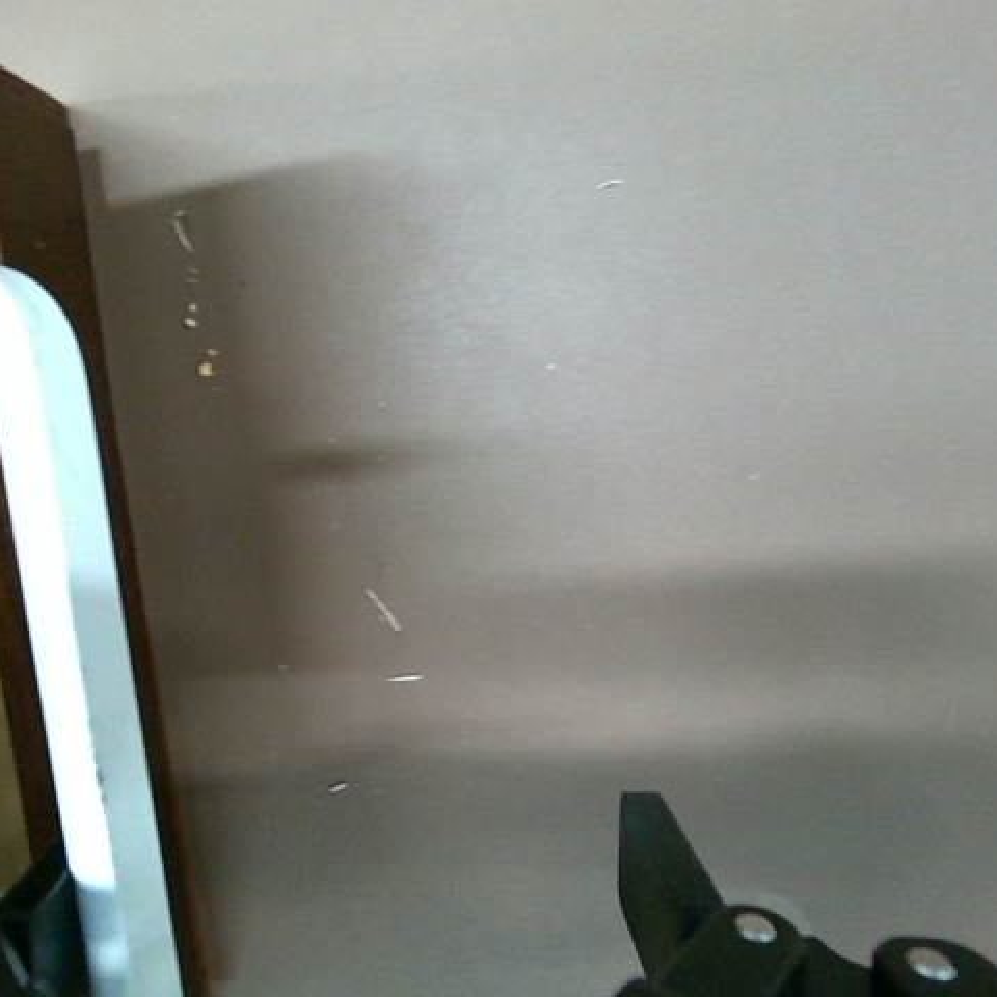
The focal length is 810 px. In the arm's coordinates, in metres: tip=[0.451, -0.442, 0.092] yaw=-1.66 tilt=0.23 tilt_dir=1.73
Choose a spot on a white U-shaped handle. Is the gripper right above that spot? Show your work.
White U-shaped handle: at (19, 327)
Where the gripper would land: (470, 654)
Offset right in the image ≈ -0.037 m
Offset up in the image ≈ 0.096 m
Image right, in the arm's axes = (cos(yaw), sin(yaw)) = (cos(-1.66), sin(-1.66)) = (-0.089, -0.996)
Image up, in the arm's axes = (-sin(yaw), cos(yaw)) = (0.996, -0.089)
Move = offset right × image right + offset up × image up = -0.037 × (-0.089, -0.996) + 0.096 × (0.996, -0.089) = (0.099, 0.028) m
Target = tip + move = (0.451, -0.442) + (0.099, 0.028) = (0.550, -0.414) m
Distance to move = √(0.099² + 0.028²) = 0.103 m
Lined up (within 0.02 m)? 0.103 ≥ 0.02, so no
